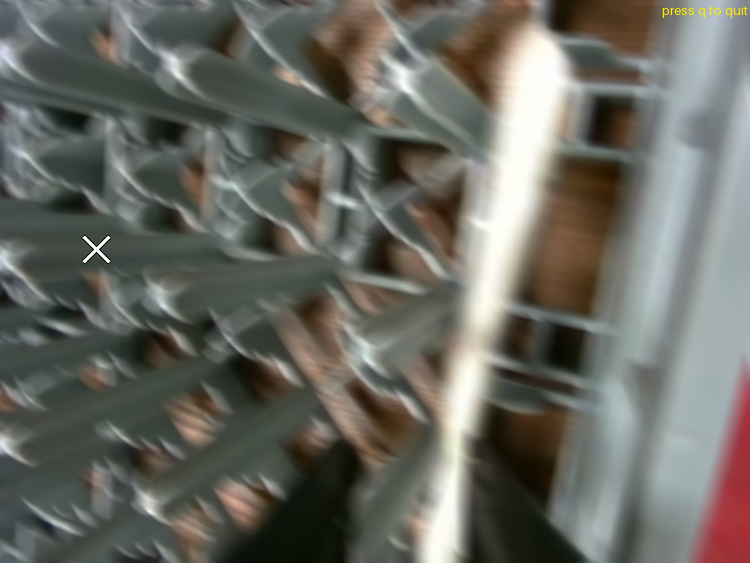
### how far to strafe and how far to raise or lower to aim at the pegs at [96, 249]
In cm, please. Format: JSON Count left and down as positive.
{"left_cm": 9.4, "down_cm": -1.4}

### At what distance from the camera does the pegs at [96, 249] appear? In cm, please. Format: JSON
{"result_cm": 15.2}

